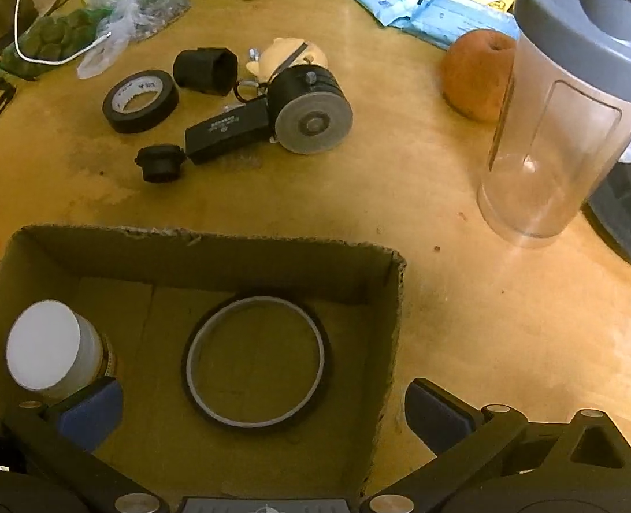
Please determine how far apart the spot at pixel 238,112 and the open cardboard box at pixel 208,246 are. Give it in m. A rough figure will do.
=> Around 0.14 m.
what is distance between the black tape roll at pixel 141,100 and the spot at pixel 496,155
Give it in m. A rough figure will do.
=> Around 0.32 m.
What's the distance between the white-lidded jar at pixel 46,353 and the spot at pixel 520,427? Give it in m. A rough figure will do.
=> Around 0.22 m.
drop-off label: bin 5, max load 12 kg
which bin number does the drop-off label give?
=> bin 5
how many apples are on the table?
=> just one
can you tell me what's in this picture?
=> A gripper over an open cardboard box with a white-lidded jar and a ring inside, on a wooden table with a roll of black tape, some black parts, a fruit and a clear cup with a grey lid.
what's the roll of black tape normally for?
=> It's for wrapping, sealing or insulating things.
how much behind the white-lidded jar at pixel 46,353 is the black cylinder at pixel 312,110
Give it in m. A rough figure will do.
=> Around 0.10 m.
